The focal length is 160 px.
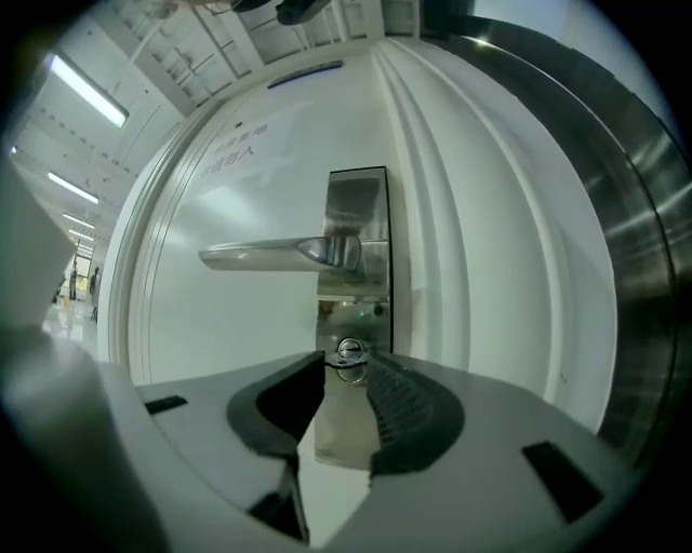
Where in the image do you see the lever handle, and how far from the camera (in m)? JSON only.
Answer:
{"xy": [270, 255], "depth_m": 0.098}

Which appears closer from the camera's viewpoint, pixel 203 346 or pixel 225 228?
pixel 203 346

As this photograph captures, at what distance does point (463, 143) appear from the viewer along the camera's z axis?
0.375 ft

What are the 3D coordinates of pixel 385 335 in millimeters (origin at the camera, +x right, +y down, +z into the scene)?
(31, 49, 125)

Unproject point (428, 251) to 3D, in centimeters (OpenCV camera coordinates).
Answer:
(6.2, -1.7, 11.5)

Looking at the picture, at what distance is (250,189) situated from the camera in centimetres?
22.0

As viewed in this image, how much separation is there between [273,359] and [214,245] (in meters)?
0.192

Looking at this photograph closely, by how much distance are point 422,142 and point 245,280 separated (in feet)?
0.839

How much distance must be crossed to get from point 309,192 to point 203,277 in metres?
0.201

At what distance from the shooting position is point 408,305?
13.5 centimetres

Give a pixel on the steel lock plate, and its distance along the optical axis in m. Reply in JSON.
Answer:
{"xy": [357, 215], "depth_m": 0.159}

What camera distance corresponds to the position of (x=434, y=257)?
0.367 feet

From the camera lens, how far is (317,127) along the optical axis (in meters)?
0.227

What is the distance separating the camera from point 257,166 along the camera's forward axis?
231 mm

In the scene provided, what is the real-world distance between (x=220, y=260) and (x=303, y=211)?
0.110 m

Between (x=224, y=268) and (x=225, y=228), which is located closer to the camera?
(x=224, y=268)

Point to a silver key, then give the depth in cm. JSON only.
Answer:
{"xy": [347, 361], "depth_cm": 12.7}

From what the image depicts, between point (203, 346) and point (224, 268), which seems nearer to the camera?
point (224, 268)

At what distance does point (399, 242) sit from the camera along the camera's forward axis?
148mm

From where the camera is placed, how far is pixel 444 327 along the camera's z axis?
0.098 m
